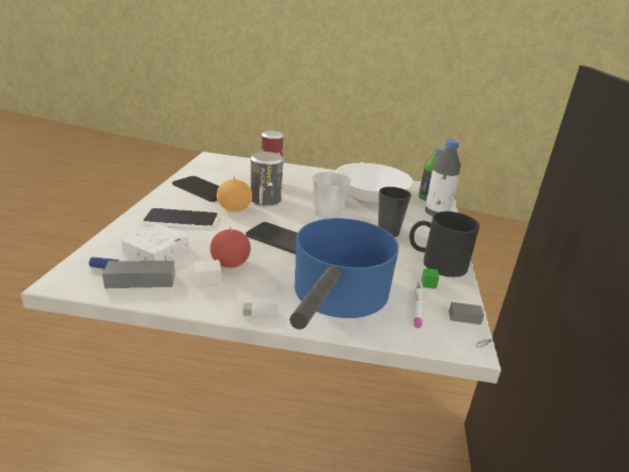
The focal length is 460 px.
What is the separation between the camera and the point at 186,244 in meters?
0.875

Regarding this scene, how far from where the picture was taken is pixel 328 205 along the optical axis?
102.0 centimetres

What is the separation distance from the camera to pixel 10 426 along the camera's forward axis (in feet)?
5.251

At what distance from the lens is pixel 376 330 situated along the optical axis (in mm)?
711

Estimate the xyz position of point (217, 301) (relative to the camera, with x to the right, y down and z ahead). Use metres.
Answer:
(-0.155, 0.104, 0.748)

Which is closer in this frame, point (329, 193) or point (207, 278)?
point (207, 278)

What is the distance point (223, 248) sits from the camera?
2.620ft

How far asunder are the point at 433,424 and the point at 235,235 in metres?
1.273

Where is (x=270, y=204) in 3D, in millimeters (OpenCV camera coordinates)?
(-101, -73, 1070)

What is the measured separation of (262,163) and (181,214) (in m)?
0.203

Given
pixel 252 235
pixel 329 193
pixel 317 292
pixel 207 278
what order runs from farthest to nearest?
pixel 329 193, pixel 252 235, pixel 207 278, pixel 317 292

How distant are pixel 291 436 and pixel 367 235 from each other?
3.516ft

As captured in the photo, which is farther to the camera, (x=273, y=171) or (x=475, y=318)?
(x=273, y=171)

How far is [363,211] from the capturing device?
109.2cm

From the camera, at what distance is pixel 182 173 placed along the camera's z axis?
1212 millimetres

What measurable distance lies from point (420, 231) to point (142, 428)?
1.215 metres

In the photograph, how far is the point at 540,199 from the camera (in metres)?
1.246
